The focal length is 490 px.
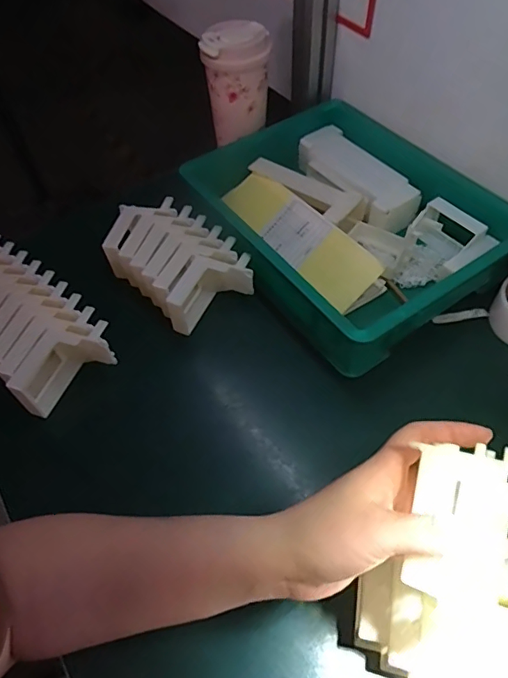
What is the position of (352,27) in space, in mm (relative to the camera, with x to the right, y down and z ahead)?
(130, -412, 635)

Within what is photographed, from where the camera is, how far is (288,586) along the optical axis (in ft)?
0.941

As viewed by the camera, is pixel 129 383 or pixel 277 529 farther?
pixel 129 383

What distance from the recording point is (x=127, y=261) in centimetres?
57.0

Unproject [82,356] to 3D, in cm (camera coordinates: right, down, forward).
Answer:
(-18.4, 1.8, 52.2)

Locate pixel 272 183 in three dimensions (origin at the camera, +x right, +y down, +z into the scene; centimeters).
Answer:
(2.5, -21.0, 65.1)

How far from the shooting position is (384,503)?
281mm

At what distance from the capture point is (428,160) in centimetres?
61.4

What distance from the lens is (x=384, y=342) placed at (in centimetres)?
50.0

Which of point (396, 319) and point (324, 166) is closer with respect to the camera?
point (396, 319)

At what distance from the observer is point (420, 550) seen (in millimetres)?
262

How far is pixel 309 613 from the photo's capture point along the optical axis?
400 millimetres

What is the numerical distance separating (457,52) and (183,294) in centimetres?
39.8

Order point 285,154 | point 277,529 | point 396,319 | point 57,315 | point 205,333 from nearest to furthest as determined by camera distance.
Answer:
point 277,529, point 396,319, point 57,315, point 205,333, point 285,154

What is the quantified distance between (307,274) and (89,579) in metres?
0.390

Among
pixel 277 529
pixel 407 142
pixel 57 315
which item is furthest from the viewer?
pixel 407 142

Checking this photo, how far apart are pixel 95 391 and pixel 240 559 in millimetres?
307

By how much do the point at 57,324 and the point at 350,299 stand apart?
1.038 feet

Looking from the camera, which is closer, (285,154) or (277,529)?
(277,529)

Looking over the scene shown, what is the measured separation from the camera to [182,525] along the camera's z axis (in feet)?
1.027

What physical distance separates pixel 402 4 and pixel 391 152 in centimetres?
17.0

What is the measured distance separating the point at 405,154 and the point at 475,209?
0.128m

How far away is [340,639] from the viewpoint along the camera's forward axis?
15.39 inches
